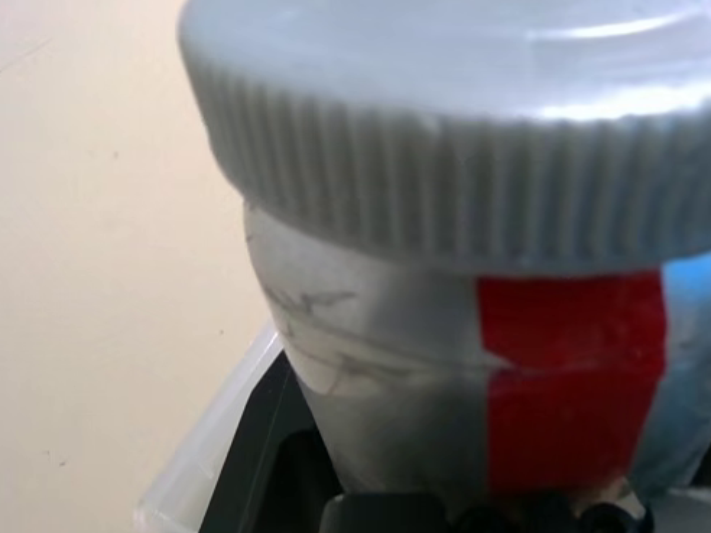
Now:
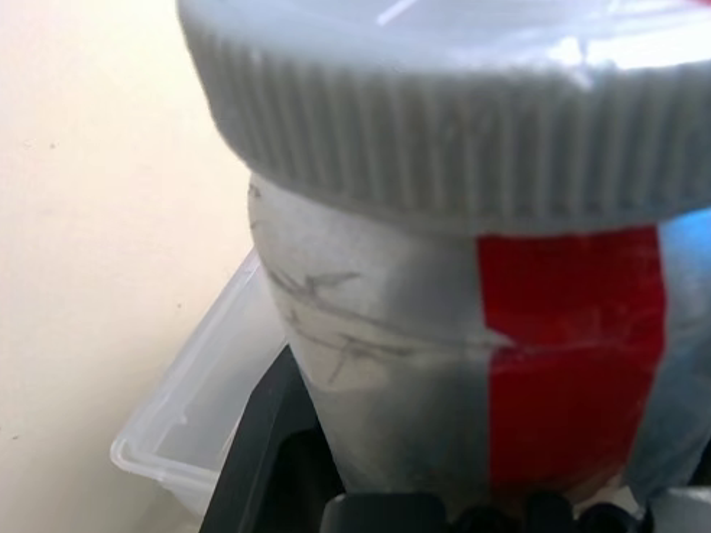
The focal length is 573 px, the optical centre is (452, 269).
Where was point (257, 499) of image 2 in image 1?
on the gripper
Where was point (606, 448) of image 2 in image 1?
on the gripper
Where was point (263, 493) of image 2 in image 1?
on the gripper
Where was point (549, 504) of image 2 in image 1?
on the gripper
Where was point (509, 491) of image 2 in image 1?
on the gripper
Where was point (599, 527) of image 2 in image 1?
on the gripper
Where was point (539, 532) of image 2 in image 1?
on the gripper
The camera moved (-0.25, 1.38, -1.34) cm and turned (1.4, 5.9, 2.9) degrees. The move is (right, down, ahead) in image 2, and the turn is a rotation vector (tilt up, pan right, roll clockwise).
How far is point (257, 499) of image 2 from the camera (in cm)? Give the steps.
Same point in image 1: it moves with the camera, so can't triangulate
Estimated depth ≈ 7.1 cm
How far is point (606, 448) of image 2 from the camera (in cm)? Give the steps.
Same point in image 1: it moves with the camera, so can't triangulate
Estimated depth ≈ 6.6 cm
